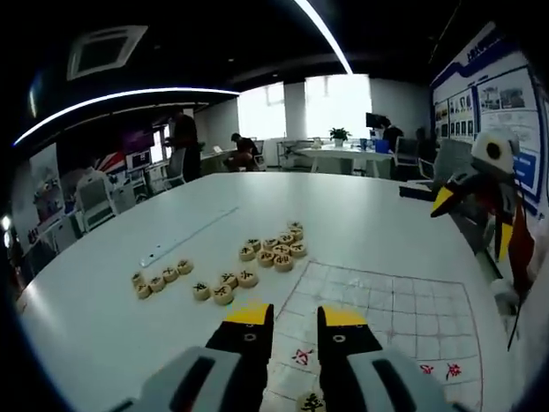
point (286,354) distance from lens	133 mm
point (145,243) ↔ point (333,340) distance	460 mm
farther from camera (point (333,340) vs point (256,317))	point (256,317)
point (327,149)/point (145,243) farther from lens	point (327,149)
